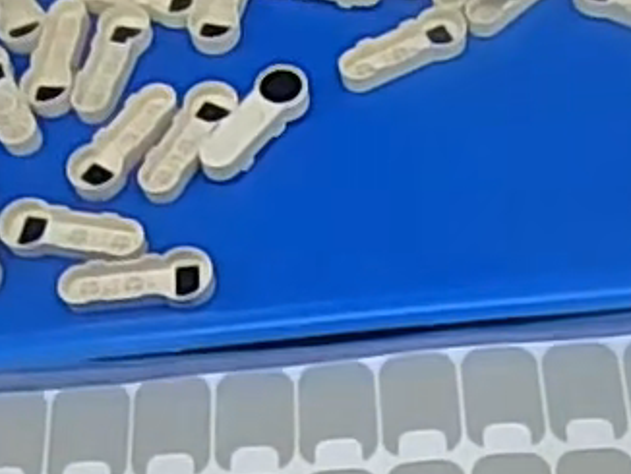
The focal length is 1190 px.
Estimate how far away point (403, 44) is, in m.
0.441
